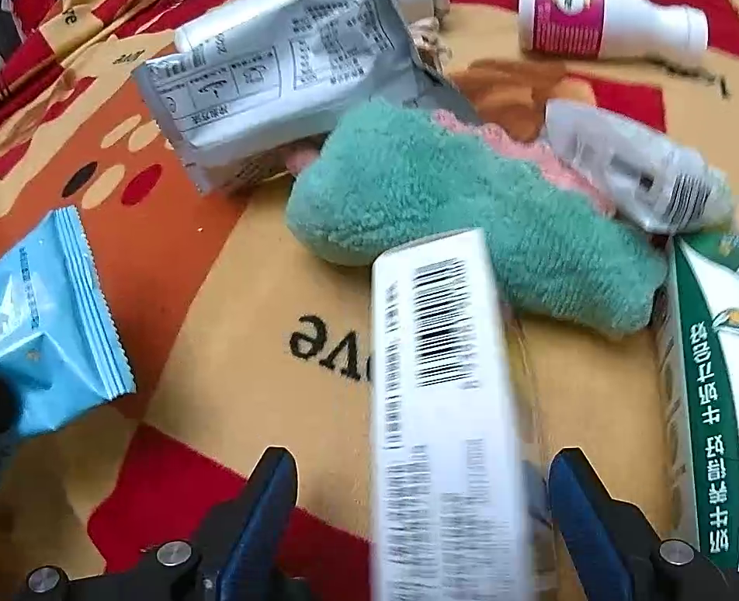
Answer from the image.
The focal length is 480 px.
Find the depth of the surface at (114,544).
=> Approximately 13.6cm.
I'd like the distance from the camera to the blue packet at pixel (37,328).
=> Its depth is about 11.4cm.
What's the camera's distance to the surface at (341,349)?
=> I'd say 16.0cm.
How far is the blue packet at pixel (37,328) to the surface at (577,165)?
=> 15.8cm or so.
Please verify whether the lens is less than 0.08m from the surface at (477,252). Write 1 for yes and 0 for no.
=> 0
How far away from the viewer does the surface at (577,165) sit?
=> It's roughly 11.8cm from the lens.
